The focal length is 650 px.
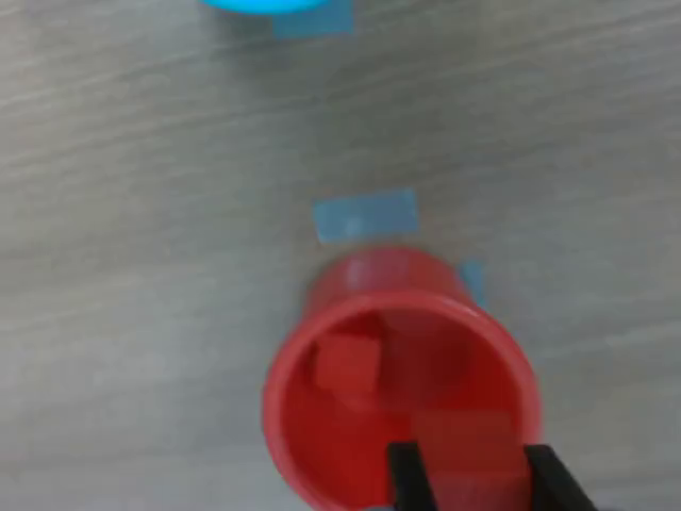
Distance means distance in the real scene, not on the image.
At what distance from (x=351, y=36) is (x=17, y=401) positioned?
0.227 metres

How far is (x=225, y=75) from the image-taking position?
26.1 centimetres

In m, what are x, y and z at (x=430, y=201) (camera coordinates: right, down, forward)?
(0.038, -0.024, 0.275)

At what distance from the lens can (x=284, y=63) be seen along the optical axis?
259mm

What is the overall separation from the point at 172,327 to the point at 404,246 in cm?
11.1

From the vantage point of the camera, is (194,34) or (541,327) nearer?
(194,34)

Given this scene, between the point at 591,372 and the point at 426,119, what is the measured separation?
0.138 meters

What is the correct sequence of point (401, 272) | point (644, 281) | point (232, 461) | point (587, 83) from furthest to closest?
point (232, 461), point (644, 281), point (587, 83), point (401, 272)

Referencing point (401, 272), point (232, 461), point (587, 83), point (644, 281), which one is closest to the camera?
point (401, 272)

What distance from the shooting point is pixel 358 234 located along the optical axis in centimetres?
28.0

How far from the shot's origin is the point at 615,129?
0.264 meters

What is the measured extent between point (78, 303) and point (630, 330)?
24.6cm

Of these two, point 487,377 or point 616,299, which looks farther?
point 616,299

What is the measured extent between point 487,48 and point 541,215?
0.237ft

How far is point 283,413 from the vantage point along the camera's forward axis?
0.228 meters

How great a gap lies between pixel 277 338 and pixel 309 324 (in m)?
0.087

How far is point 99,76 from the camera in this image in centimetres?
26.2

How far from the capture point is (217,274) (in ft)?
0.943

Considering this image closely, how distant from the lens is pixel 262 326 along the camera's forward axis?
295mm

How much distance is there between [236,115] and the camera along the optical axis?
0.266 metres

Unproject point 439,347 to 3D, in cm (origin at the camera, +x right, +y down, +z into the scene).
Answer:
(4.5, 4.0, 28.9)

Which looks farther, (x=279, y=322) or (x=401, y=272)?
(x=279, y=322)

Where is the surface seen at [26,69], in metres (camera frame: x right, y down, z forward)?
(-0.125, -0.075, 0.262)
